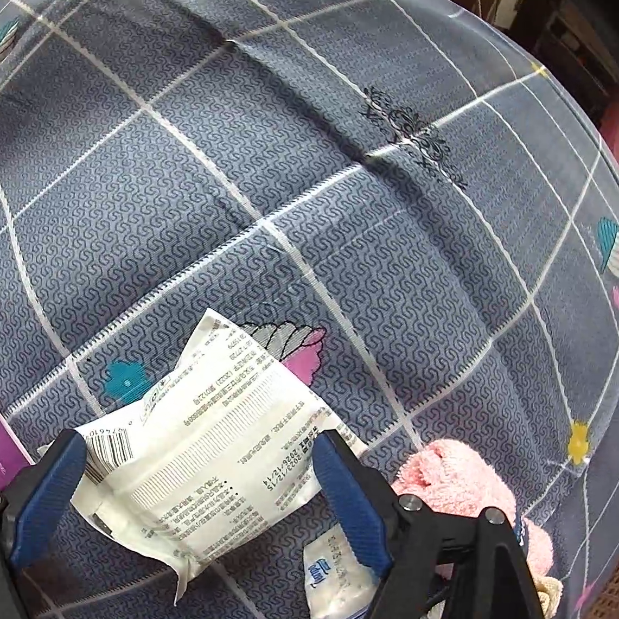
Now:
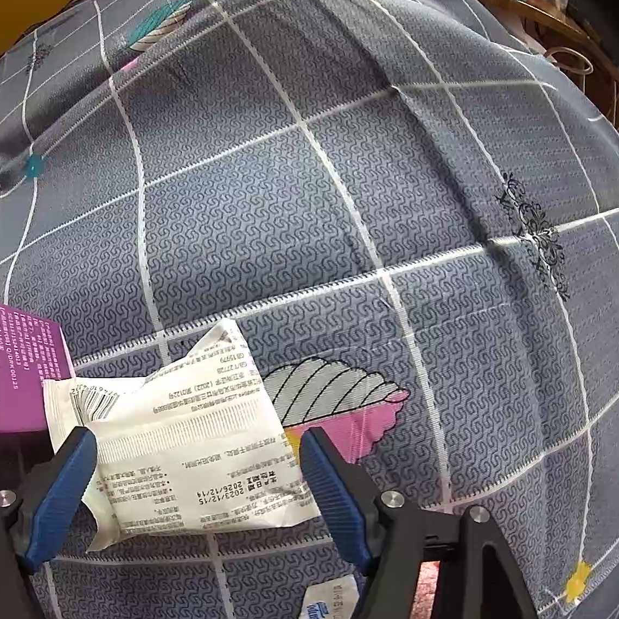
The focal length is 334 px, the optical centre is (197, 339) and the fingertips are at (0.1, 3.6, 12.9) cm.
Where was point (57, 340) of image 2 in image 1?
out of view
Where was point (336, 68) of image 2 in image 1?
[168, 41]
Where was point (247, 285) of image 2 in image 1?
[133, 281]
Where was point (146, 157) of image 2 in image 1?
[8, 190]
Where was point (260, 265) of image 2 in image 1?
[139, 257]
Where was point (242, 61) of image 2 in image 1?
[76, 65]
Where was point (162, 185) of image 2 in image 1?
[28, 213]
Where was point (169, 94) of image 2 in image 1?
[14, 121]
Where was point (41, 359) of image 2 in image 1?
out of view
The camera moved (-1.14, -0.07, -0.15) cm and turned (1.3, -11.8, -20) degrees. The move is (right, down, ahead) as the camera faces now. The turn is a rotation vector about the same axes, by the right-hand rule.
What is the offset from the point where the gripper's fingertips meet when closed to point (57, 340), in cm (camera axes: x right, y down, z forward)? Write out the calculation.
Same point in image 1: out of view, so can't triangulate
Estimated depth ≈ 16.5 cm
Right of the camera ≈ -7.3 cm
Down from the camera ≈ 0.1 cm
From the fingertips = (right, down, depth) − fingertips = (-7.3, 0.1, 16.5) − (0.1, 3.6, 12.9) = (-7.4, -3.5, 3.6) cm
Is that point where the fingertips would close? no
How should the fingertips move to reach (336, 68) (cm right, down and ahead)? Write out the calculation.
Same point in image 1: (168, 41)
Lens distortion: too large to triangulate
Estimated depth ≈ 13.6 cm
Right of the camera ≈ 8.3 cm
Down from the camera ≈ -16.1 cm
From the fingertips = (right, down, depth) − fingertips = (8.3, -16.1, 13.6) − (0.1, 3.6, 12.9) = (8.2, -19.7, 0.7) cm
Is that point where the fingertips would close? no
